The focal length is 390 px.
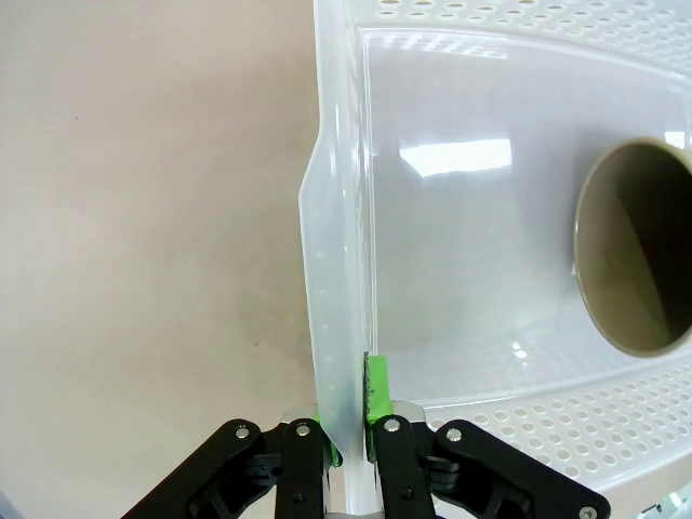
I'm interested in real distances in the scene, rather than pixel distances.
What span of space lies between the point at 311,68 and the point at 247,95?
0.093 ft

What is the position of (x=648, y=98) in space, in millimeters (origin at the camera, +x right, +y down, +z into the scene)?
(154, -85, 144)

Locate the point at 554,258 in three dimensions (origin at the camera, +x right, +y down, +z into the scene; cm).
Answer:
(10.1, -0.3, 17.1)

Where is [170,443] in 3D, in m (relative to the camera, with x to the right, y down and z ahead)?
(-0.108, 0.110, 0.208)

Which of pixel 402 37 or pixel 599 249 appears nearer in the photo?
pixel 402 37

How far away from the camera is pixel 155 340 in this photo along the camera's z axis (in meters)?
0.183

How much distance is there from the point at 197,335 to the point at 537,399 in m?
0.186

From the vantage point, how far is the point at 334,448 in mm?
103

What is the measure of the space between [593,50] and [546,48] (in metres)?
0.027

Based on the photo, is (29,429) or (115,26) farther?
(29,429)

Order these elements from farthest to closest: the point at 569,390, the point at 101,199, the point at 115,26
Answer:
the point at 569,390 > the point at 101,199 > the point at 115,26

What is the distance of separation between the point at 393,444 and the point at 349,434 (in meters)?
0.017

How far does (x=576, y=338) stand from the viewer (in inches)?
7.32

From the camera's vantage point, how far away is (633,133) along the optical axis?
153mm

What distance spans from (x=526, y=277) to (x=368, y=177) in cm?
8.9

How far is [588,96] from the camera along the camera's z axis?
0.476ft

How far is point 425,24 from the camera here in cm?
13.3

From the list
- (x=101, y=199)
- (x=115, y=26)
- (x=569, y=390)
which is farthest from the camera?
(x=569, y=390)

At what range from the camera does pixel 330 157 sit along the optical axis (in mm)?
87

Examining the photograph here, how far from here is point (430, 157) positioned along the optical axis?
0.505 ft

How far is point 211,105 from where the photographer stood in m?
0.146

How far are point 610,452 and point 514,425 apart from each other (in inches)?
2.32
